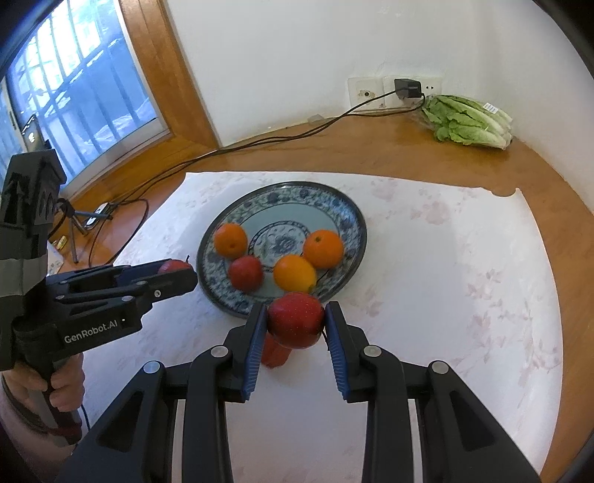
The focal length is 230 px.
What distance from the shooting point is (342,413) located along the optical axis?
0.424 feet

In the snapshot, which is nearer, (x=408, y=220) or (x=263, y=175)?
(x=408, y=220)

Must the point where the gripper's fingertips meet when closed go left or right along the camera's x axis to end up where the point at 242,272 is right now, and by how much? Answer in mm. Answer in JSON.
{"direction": "left", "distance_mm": 48}

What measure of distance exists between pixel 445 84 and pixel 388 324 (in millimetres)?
642

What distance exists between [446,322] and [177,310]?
0.26 m

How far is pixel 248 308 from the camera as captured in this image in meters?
0.19

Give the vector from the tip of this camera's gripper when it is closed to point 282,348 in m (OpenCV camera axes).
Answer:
(-0.012, 0.033, 0.022)

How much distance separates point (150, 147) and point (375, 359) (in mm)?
615

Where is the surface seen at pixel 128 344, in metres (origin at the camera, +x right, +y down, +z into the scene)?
(-0.196, 0.110, 0.194)

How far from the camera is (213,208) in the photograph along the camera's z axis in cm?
31.5

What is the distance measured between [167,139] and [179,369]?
1.805 feet

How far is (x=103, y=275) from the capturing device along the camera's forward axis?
0.14 m

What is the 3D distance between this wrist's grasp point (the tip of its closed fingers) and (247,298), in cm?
8.4

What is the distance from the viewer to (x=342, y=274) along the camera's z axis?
7.41 inches

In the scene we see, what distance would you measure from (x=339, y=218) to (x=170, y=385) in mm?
213

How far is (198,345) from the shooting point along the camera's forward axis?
0.18 metres

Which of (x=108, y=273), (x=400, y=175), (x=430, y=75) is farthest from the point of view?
(x=430, y=75)

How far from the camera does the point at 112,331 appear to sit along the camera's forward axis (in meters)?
0.08

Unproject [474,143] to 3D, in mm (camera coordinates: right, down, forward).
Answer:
(331, -200, 297)

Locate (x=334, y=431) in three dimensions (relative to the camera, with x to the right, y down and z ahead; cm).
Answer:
(2.5, 12.6, 12.2)

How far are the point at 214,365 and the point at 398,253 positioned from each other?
18.7cm

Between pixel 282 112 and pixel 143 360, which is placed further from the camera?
pixel 282 112

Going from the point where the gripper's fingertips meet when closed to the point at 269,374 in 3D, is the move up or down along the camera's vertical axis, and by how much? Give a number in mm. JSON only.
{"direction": "down", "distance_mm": 61}

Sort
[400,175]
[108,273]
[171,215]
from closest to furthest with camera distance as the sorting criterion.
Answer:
[108,273], [400,175], [171,215]

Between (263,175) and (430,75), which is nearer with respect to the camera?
(263,175)

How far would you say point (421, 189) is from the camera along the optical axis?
253 millimetres

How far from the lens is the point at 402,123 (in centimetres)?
40.1
